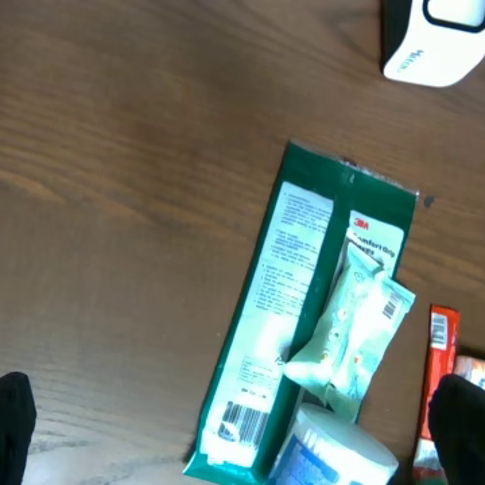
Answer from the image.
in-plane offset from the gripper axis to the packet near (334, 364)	right: 8.6 cm; down: 16.9 cm
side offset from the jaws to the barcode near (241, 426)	right: 1.2 cm
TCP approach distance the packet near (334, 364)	20.2 cm
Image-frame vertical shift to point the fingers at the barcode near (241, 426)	down
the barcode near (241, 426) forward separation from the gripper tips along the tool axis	18.5 cm
